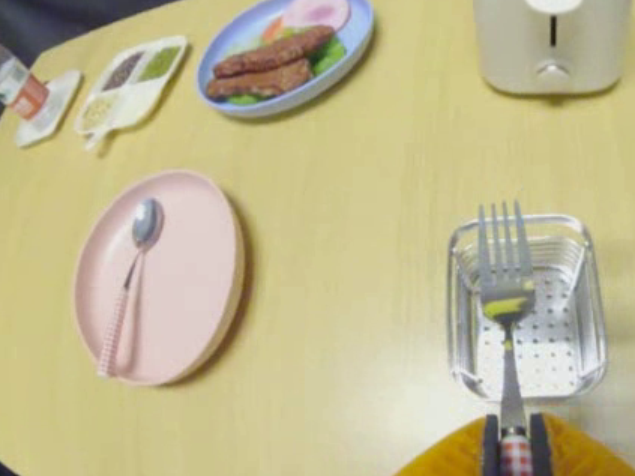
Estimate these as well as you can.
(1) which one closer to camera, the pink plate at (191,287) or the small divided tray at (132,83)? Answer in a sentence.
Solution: Depth-wise, of the pink plate at (191,287) and the small divided tray at (132,83), the nearer is the pink plate.
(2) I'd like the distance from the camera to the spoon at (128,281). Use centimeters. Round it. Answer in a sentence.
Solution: The spoon at (128,281) is at a depth of 45 cm.
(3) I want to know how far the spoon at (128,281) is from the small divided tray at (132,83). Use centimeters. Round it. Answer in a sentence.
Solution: The distance from the spoon at (128,281) to the small divided tray at (132,83) is 31 cm.
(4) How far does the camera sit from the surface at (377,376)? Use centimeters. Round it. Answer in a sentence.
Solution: The picture puts the surface at (377,376) at a depth of 33 cm.
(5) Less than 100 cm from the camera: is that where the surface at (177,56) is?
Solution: Yes.
